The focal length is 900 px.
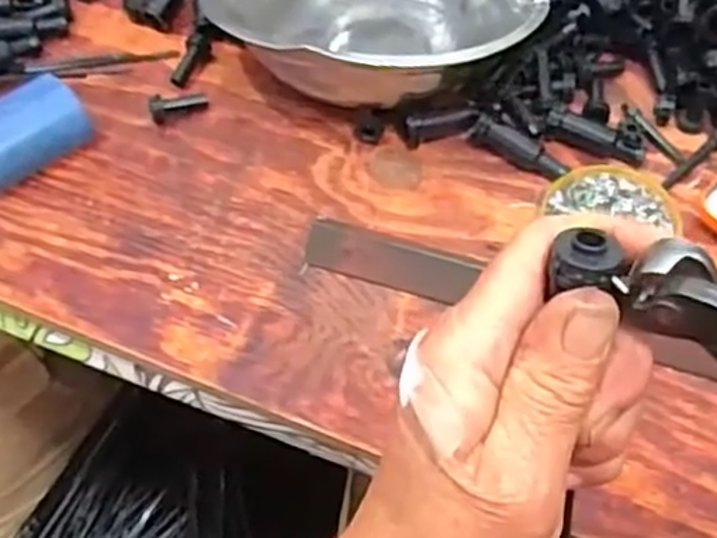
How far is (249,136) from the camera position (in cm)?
61.0

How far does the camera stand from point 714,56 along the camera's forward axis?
0.59 m

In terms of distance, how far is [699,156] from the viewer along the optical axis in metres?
0.57

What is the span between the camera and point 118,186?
1.940 feet

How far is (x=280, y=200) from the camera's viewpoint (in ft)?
1.90

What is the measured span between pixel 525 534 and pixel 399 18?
0.50 m

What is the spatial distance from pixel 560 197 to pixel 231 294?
0.691ft

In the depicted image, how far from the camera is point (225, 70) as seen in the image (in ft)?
2.12

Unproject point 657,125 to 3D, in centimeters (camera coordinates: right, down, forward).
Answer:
(20.1, -9.6, 58.9)

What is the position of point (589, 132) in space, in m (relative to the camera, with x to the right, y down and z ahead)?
(0.151, -0.088, 0.573)

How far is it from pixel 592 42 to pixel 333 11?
188mm

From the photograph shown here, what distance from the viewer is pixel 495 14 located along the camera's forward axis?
0.61m

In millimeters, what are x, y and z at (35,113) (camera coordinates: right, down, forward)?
(-205, -100, 595)

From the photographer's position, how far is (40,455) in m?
1.10

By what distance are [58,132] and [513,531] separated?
18.36 inches

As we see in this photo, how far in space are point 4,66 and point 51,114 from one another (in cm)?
7.6

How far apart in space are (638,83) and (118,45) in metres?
0.37

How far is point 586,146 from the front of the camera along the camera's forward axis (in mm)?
576
